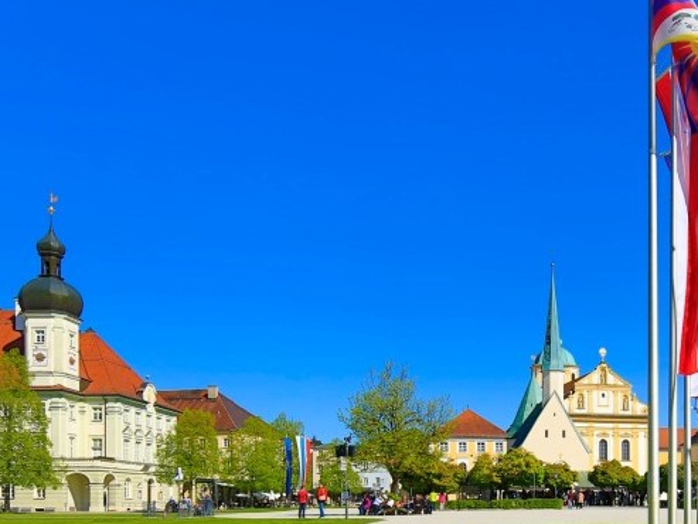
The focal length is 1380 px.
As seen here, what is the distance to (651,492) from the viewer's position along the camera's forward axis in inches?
649

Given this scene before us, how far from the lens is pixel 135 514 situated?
74.1m

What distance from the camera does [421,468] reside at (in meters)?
73.1

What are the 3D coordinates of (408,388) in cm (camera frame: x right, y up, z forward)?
(304, -647, 7038)

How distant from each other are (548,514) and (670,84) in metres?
49.6

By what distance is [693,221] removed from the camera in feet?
62.0

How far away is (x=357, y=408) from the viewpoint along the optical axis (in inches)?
2769

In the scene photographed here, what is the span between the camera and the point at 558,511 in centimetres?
7354

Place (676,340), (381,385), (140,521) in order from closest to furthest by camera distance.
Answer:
1. (676,340)
2. (140,521)
3. (381,385)

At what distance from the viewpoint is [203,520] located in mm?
56889

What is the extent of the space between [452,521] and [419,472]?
64.8ft

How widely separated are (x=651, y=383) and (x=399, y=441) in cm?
5349

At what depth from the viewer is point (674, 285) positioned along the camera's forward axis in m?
18.8

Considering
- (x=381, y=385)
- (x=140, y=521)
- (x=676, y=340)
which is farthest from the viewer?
(x=381, y=385)

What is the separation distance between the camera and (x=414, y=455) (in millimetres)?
69910

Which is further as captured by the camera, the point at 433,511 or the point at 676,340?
the point at 433,511

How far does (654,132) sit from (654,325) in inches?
102

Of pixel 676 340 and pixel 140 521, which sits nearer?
pixel 676 340

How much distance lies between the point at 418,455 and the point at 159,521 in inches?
636

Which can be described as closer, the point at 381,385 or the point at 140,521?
the point at 140,521

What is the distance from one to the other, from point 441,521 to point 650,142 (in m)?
39.1

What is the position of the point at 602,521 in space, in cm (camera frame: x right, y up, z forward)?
(943, -970, 5073)

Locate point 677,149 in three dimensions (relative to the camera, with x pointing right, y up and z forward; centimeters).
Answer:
(452, 156, 1868)
